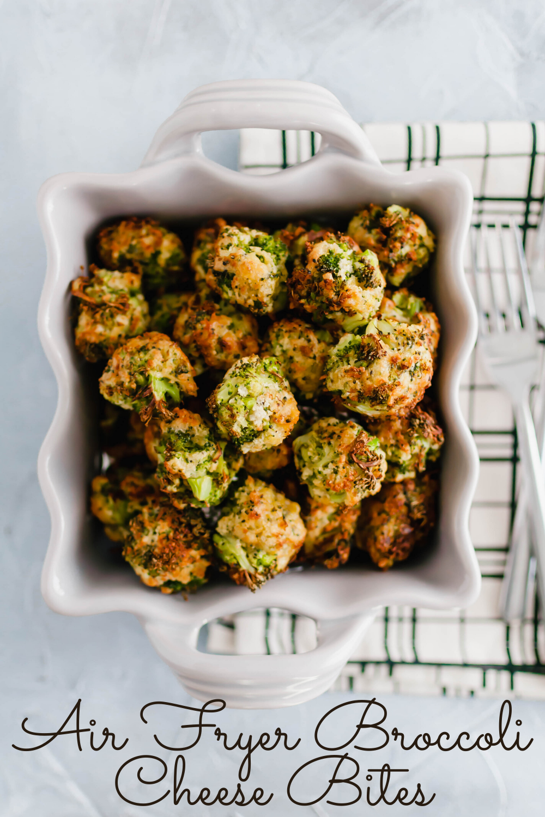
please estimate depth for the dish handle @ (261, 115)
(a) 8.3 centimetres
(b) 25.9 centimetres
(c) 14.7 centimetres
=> (b) 25.9 centimetres
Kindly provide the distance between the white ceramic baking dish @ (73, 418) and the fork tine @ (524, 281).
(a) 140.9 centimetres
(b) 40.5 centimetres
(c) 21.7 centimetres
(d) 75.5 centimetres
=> (c) 21.7 centimetres
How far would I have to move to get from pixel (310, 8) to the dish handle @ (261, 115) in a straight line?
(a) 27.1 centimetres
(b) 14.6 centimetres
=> (b) 14.6 centimetres
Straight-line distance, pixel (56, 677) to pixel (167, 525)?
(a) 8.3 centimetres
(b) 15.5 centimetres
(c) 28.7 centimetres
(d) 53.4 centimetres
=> (b) 15.5 centimetres
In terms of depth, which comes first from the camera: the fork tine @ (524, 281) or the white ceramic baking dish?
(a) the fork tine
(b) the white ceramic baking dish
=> (b) the white ceramic baking dish
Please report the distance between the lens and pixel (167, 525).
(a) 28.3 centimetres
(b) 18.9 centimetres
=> (a) 28.3 centimetres
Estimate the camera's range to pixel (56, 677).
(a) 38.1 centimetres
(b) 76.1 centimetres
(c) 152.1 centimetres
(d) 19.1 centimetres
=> (a) 38.1 centimetres
